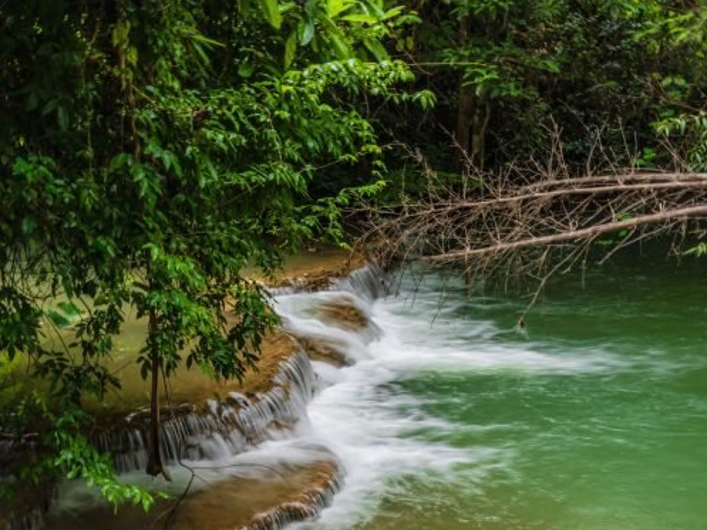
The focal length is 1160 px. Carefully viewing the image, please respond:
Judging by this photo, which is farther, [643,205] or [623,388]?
[623,388]

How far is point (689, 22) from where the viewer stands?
11951 millimetres

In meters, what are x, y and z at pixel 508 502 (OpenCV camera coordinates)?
(1.12, 1.72, 8.36)

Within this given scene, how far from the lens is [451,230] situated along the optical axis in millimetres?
7132

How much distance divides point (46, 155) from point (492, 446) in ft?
16.8

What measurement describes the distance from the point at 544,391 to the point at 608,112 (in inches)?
216

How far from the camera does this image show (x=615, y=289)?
15.6 m

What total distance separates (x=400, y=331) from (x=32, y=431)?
6.12 metres

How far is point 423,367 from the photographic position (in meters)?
12.0

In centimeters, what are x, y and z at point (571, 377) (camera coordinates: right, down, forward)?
(217, 112, 1156)

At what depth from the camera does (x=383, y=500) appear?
27.5ft

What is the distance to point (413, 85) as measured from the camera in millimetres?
16710

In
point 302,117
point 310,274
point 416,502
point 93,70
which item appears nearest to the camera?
point 93,70

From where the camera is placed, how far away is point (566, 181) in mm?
6604

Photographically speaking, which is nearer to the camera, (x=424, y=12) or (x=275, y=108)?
(x=275, y=108)

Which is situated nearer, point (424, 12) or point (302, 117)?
point (302, 117)

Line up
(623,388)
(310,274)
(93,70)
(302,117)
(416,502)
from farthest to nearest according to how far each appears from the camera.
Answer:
(310,274) > (623,388) > (416,502) > (302,117) > (93,70)

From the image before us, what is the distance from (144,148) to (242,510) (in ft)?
9.48

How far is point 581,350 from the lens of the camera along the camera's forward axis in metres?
12.6

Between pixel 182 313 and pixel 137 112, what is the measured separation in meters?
1.06

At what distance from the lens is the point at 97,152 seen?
601 cm

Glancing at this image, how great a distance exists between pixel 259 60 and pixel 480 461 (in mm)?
3986

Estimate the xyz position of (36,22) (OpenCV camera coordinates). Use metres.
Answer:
(-1.54, -1.18, 5.65)
